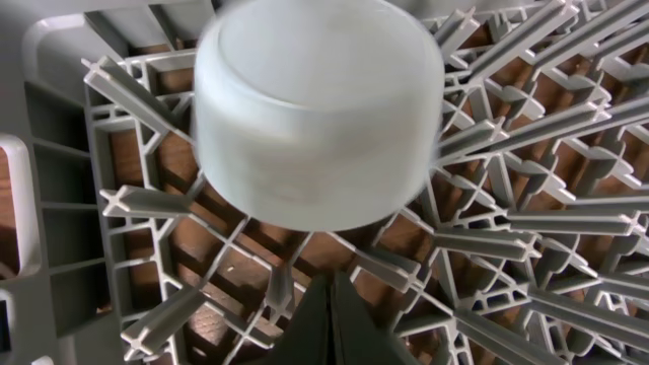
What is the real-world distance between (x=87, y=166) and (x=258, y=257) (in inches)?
4.53

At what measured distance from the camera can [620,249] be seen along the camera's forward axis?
0.221 meters

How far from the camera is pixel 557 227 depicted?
0.586 feet

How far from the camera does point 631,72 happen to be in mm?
242

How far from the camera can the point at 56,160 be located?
169mm

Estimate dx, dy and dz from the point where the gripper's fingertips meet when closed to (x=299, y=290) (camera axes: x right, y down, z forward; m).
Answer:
(-0.014, 0.037, 0.120)

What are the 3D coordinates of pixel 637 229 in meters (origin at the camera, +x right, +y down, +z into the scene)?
(0.210, 0.033, 0.216)

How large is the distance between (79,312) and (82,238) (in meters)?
0.039

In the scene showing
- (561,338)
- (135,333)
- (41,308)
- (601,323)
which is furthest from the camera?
(561,338)

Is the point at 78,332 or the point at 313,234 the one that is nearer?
the point at 78,332

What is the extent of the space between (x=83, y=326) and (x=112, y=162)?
99 mm

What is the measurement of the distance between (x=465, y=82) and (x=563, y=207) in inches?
4.52

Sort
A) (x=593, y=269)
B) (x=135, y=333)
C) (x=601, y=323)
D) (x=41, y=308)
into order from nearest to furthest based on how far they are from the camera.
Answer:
(x=135, y=333) < (x=41, y=308) < (x=601, y=323) < (x=593, y=269)

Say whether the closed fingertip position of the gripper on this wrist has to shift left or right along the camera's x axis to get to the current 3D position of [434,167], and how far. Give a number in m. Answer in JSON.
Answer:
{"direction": "right", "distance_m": 0.074}

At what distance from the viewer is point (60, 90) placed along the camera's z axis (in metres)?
0.177

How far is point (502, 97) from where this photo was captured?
0.756ft

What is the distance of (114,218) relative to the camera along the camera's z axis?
196 mm

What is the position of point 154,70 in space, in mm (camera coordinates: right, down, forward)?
(-108, -72, 212)

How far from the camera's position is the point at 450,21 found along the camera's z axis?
0.502ft

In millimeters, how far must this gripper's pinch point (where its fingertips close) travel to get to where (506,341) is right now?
122

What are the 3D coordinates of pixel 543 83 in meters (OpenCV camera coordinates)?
(0.164, -0.072, 0.241)

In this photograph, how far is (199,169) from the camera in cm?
21.8

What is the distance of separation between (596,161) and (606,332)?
124 mm

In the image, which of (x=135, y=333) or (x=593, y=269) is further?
(x=593, y=269)

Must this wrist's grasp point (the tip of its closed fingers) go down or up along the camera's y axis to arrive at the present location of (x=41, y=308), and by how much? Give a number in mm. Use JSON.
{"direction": "down", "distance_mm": 20}

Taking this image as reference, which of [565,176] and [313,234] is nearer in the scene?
[313,234]

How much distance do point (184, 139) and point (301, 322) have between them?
7.17 inches
